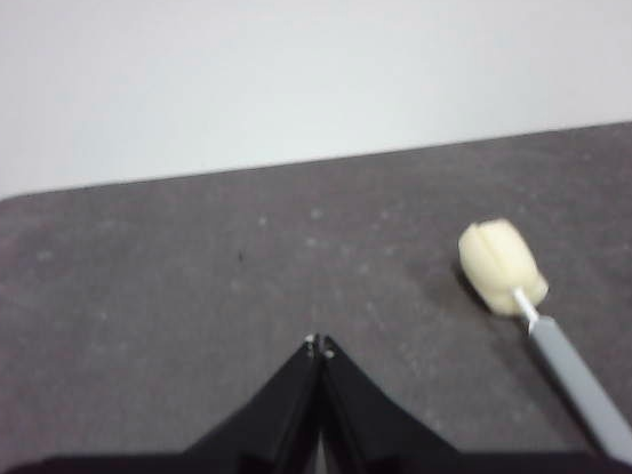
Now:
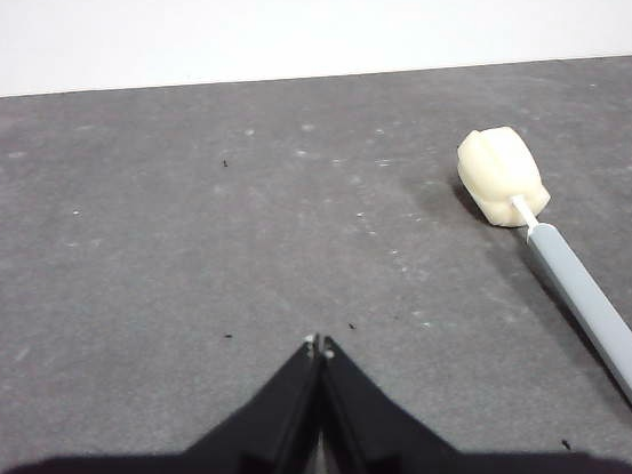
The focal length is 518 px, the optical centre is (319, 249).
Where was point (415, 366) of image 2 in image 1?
hidden
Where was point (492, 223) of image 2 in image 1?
[495, 314]
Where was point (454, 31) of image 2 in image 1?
[450, 112]
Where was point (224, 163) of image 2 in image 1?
[240, 257]
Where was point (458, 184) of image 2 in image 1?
[462, 273]
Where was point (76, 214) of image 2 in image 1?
[103, 316]
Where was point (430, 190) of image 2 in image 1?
[435, 278]
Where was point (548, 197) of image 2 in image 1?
[546, 287]
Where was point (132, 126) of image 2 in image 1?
[152, 219]
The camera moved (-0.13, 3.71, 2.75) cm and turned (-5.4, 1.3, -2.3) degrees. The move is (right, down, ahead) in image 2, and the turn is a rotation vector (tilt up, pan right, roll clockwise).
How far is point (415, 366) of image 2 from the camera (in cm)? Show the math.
Match in image 1: hidden, so can't triangulate
Depth ≈ 27.8 cm
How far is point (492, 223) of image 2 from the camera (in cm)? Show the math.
Match in image 1: (495, 314)
Lens distortion: small
Corrected for the turn = (495, 314) rotated by (5.4, -1.3, 2.3) degrees = (479, 271)
Disparity in y = 271 - 223 = 48 px
Pixels from centre = 271 - 249 = 22 px
Depth = (focal length × move down - pixels from centre × move ahead) / disparity = (518 × 3.71 - 22 × 2.75) / 48 = (1921.78 - 60.5) / 48 = 1861.28 / 48 = 38.8 cm
